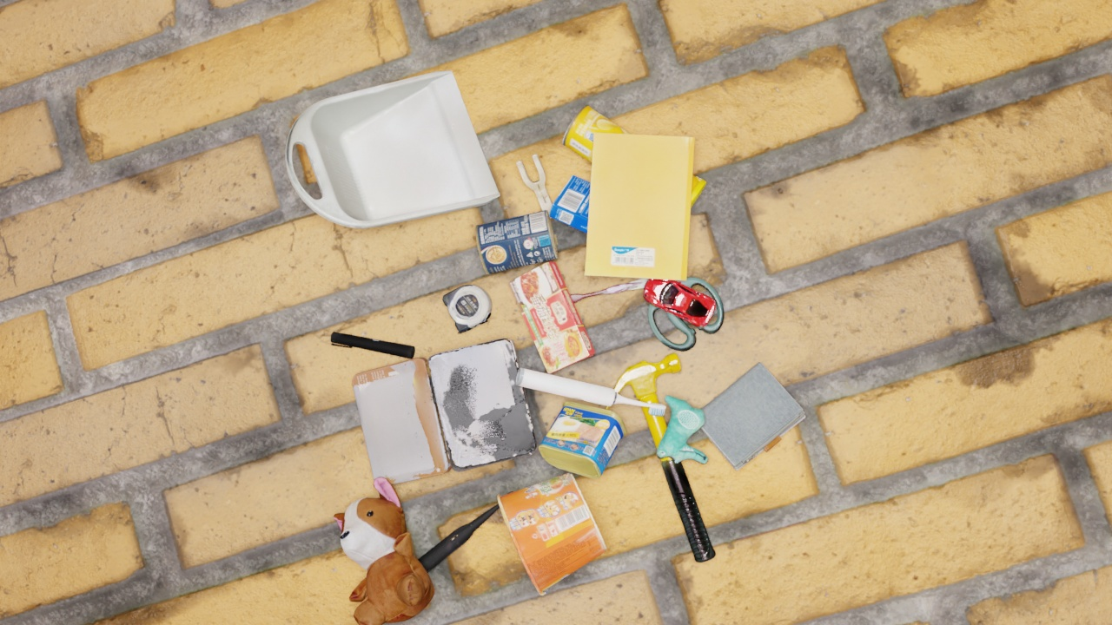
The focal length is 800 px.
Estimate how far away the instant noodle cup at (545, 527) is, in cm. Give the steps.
Opposite edges: (532, 485), (572, 573)
Physical size across the view ≈ 13.7 cm
Size in the image = √((572 − 532)² + (573 − 485)²) = 97 px
Distance from the camera = focal length × physical size / size in the image = 800 × 13.7 / 97 = 113.0 cm
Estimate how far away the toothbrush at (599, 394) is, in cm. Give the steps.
Opposite edges: (516, 376), (666, 410)
Physical size across the view ≈ 21.8 cm
Size in the image = √((666 − 516)² + (410 − 376)²) = 154 px
Distance from the camera = focal length × physical size / size in the image = 800 × 21.8 / 154 = 113.2 cm
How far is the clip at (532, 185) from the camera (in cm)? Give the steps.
Opposite edges: (532, 155), (552, 206)
Physical size across the view ≈ 8.2 cm
Size in the image = √((552 − 532)² + (206 − 155)²) = 55 px
Distance from the camera = focal length × physical size / size in the image = 800 × 8.2 / 55 = 119.3 cm
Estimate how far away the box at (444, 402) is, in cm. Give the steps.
Opposite edges: (362, 430), (525, 394)
Physical size across the view ≈ 24.7 cm
Size in the image = √((525 − 362)² + (430 − 394)²) = 167 px
Distance from the camera = focal length × physical size / size in the image = 800 × 24.7 / 167 = 118.3 cm
